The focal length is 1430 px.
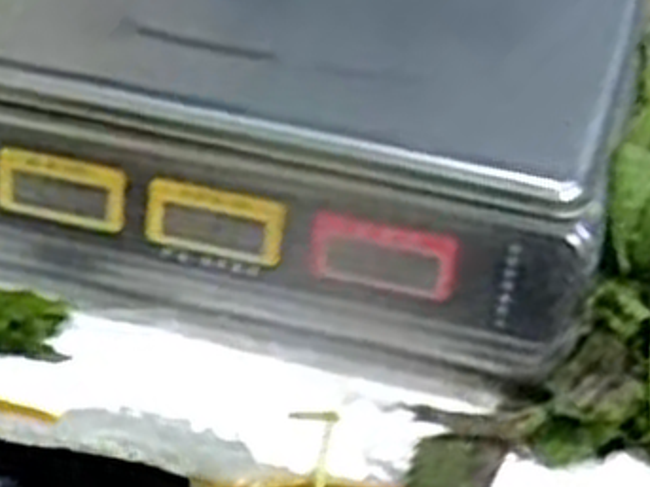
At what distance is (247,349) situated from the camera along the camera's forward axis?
696 millimetres

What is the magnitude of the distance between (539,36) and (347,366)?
0.608 ft

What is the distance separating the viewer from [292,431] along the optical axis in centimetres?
63.4

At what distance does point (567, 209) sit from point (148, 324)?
213 millimetres

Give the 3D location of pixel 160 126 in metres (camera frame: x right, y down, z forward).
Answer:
(-0.076, -0.054, 0.658)

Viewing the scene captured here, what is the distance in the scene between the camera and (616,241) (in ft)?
2.13

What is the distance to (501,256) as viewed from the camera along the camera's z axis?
632 millimetres

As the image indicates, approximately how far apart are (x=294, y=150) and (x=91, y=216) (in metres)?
0.10

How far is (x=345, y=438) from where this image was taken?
627 millimetres

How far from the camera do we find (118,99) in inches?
25.99

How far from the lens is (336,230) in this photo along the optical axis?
64.7 cm

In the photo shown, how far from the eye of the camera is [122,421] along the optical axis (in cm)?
61.7

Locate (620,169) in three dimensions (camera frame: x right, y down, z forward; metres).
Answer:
(0.134, -0.034, 0.657)

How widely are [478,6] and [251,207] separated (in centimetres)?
16.6

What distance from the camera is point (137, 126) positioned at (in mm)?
659

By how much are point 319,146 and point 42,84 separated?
0.13 metres

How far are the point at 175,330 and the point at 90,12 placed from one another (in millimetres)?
186

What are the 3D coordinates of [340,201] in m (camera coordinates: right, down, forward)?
(0.007, -0.019, 0.645)
